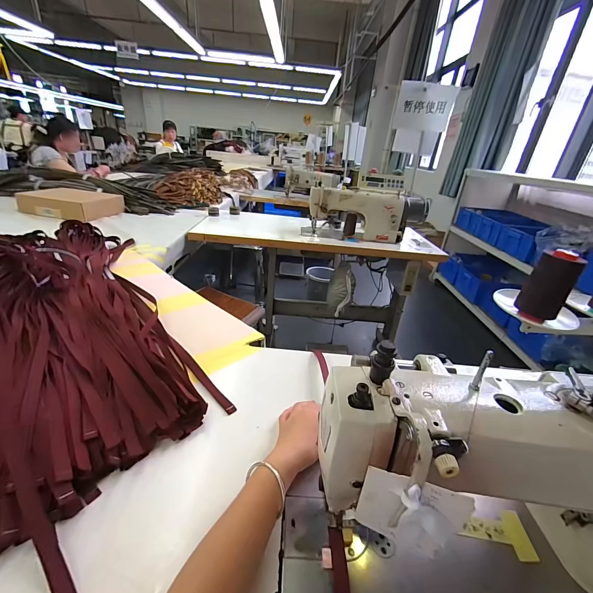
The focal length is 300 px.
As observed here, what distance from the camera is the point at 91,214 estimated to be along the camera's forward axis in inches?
53.70

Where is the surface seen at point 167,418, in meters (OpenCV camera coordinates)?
(-0.185, 0.174, 0.425)

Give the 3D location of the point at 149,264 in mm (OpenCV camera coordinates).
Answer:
(-466, -102, 939)

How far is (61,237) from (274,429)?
38.87 inches

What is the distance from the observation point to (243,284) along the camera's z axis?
8.359 ft

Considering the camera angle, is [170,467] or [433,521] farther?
[170,467]

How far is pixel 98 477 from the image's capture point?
36.8cm

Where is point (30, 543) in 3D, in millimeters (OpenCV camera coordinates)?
(-273, 254, 305)

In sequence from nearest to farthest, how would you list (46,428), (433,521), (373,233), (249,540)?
(433,521), (249,540), (46,428), (373,233)

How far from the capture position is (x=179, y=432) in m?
0.43

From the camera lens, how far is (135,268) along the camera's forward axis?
902 mm

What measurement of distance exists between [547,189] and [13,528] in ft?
9.55

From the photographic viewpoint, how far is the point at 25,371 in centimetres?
45.1

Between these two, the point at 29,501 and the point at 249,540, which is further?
the point at 29,501

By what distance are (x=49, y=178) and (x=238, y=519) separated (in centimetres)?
203.2

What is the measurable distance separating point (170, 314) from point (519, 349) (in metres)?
2.15

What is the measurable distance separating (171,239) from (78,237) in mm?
328

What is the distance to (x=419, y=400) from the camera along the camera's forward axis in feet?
0.82

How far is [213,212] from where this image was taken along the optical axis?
1.67 meters

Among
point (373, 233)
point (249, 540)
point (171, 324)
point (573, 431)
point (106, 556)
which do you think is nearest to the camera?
point (573, 431)

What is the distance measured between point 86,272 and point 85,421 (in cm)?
49.8

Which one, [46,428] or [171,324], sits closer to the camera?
[46,428]

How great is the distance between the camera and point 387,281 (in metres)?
1.76
